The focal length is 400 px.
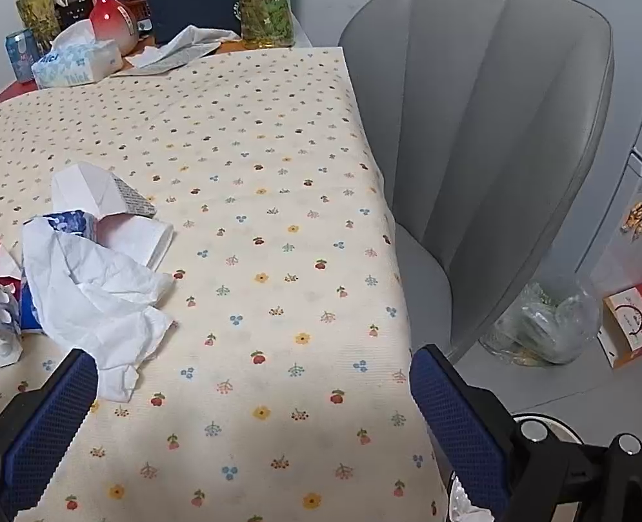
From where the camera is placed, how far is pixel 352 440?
0.173 meters

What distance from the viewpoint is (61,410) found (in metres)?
0.076

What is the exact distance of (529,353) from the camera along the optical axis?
96.0cm

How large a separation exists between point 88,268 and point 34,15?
0.781 metres

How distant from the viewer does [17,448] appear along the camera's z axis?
55 millimetres

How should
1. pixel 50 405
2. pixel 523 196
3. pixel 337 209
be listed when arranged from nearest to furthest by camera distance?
pixel 50 405 → pixel 337 209 → pixel 523 196

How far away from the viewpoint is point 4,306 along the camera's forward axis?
0.180 meters

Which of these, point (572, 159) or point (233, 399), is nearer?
point (233, 399)

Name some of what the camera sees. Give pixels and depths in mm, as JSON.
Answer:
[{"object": "blister pack", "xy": [0, 307], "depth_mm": 176}, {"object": "grey chair", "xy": [479, 130], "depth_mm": 523}, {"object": "tissue", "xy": [96, 290], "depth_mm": 187}]

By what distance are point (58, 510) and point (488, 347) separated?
107.4cm

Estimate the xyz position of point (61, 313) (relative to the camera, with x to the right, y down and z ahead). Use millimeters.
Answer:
(-139, 31, 181)

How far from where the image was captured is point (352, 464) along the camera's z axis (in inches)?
6.48

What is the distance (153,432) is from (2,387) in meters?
0.106

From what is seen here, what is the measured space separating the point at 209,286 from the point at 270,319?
1.78 inches

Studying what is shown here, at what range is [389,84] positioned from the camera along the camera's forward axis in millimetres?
608

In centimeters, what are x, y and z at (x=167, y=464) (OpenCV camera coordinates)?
(-6.7, 9.7, 15.8)

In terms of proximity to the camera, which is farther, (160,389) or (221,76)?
(221,76)

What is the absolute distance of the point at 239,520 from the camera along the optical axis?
0.143 meters
